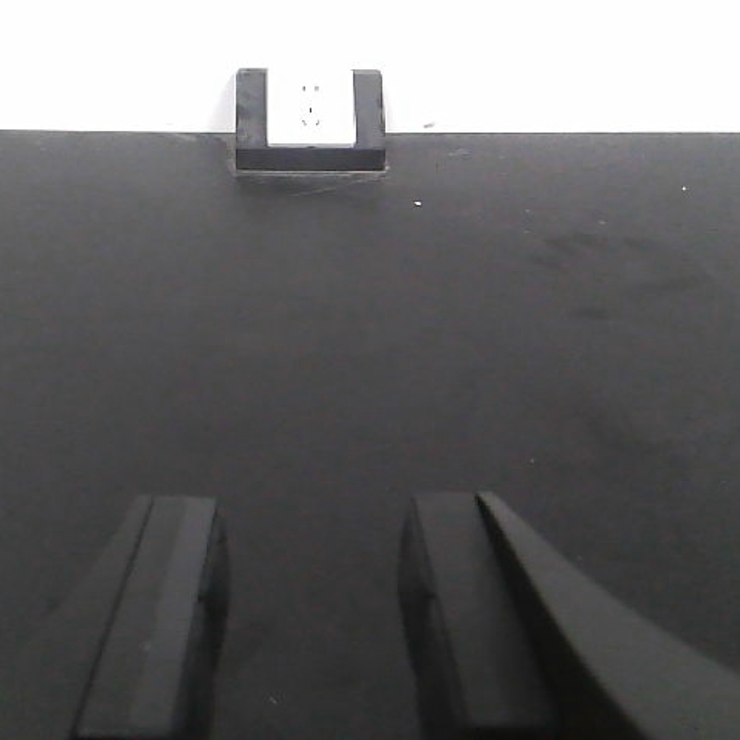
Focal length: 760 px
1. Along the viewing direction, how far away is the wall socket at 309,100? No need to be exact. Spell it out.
Seventy-three centimetres
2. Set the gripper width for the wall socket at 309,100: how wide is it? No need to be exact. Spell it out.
Eight centimetres
